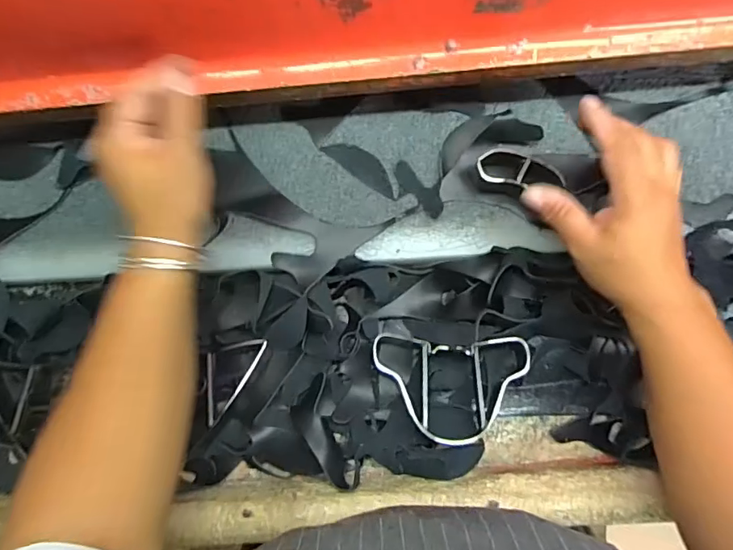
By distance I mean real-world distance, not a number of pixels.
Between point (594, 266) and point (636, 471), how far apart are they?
185 mm

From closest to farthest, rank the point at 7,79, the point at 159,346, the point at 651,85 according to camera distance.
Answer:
the point at 159,346, the point at 7,79, the point at 651,85

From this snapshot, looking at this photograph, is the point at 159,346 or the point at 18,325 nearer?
the point at 159,346

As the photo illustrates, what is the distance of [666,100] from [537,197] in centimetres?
21.0

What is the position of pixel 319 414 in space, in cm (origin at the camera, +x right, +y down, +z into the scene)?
(-4.2, 12.2, 43.9)

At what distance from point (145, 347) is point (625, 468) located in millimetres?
387

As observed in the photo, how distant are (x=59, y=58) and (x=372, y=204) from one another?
27.9cm

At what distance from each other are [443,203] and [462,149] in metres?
0.055

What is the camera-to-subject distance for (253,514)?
0.408 m

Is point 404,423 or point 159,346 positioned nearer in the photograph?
point 159,346

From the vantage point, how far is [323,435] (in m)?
0.436

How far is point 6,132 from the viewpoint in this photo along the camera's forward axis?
1.478 feet

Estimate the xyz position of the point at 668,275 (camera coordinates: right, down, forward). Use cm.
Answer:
(20.2, 0.0, 35.0)

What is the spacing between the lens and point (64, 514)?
294 millimetres

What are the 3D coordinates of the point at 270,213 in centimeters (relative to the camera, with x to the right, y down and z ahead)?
(-9.0, -5.7, 46.4)

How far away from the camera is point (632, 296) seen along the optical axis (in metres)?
0.358

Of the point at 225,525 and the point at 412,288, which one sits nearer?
the point at 225,525

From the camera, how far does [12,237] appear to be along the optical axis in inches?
18.03

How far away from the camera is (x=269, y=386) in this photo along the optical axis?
47.3cm

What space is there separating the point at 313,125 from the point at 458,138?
0.448 feet

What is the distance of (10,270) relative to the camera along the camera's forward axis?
458 mm

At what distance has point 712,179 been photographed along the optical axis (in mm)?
468

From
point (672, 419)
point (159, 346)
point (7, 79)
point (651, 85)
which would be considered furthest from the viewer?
point (651, 85)
